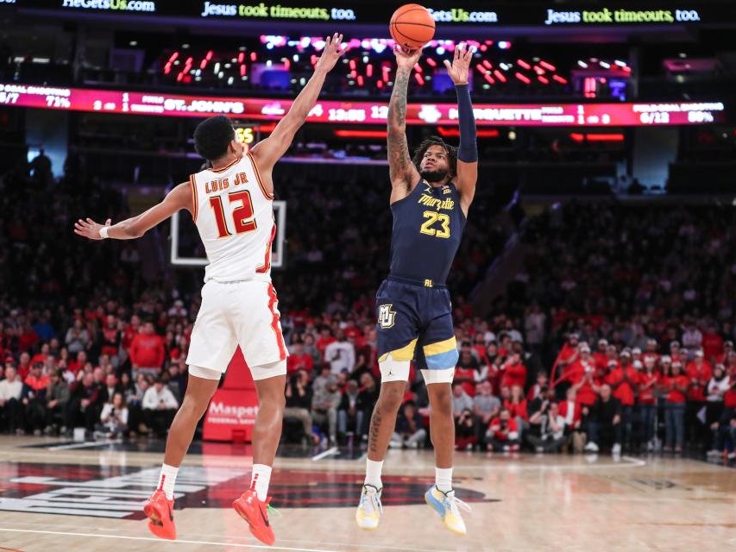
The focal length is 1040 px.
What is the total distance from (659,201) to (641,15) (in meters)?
6.40

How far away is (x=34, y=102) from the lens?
28.3m

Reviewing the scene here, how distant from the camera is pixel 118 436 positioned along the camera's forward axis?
59.5 feet

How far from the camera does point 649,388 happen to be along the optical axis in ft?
61.8

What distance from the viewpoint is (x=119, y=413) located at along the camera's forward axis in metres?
18.4

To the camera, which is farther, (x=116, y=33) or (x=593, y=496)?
(x=116, y=33)

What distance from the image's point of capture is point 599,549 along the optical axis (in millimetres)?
7720

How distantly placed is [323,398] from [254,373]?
11933 millimetres

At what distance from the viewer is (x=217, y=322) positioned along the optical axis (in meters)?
6.53

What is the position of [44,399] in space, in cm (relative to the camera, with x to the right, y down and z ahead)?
(-587, 225, 1893)

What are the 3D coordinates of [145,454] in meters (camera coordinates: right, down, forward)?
(-3.16, 2.53, 14.82)

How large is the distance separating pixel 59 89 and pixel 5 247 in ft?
15.7

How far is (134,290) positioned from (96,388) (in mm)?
7719

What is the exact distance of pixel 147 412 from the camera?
1842 cm

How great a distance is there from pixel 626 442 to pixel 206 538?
12.7 meters

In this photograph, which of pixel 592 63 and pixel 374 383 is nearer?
pixel 374 383

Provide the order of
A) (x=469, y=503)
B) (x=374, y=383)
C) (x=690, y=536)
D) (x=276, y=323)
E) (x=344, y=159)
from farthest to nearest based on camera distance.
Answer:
(x=344, y=159), (x=374, y=383), (x=469, y=503), (x=690, y=536), (x=276, y=323)

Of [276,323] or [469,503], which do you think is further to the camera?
[469,503]

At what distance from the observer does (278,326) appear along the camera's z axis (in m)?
6.58

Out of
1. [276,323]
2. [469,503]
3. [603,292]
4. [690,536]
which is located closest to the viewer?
[276,323]

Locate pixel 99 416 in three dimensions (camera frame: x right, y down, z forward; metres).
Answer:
(-4.81, 2.51, 18.71)

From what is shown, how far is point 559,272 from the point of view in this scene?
2784cm

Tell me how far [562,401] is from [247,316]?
12882mm
